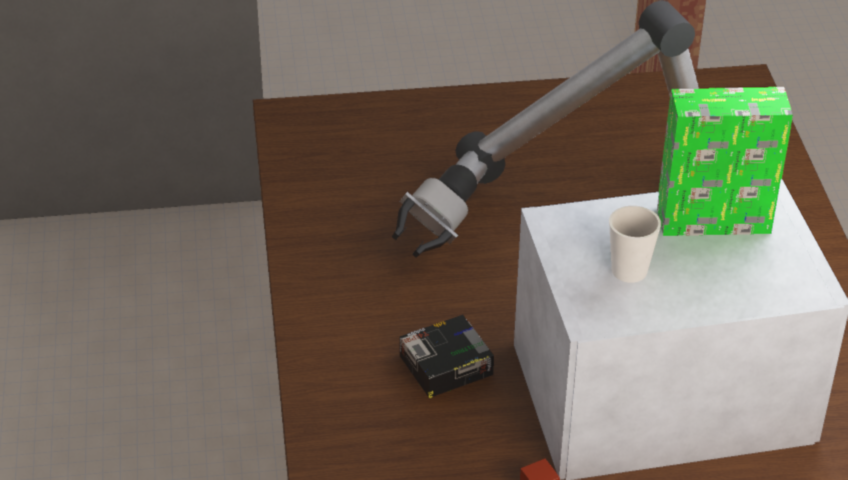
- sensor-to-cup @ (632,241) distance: 2.3 metres
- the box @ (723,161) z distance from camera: 2.4 metres
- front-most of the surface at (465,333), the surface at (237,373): the surface at (465,333)
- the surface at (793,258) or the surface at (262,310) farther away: the surface at (262,310)
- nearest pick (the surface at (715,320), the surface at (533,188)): the surface at (715,320)
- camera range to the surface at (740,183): 2.4 metres
